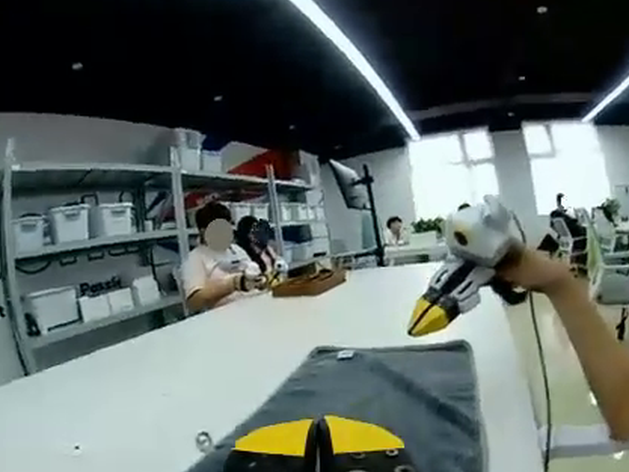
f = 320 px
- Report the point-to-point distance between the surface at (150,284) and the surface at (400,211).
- Roughly 14.9 ft.
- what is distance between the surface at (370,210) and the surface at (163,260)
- I get 7.0 ft.
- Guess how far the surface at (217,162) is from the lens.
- The camera is 10.9 ft from the surface at (217,162).
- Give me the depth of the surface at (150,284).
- Looks like 8.3 ft.
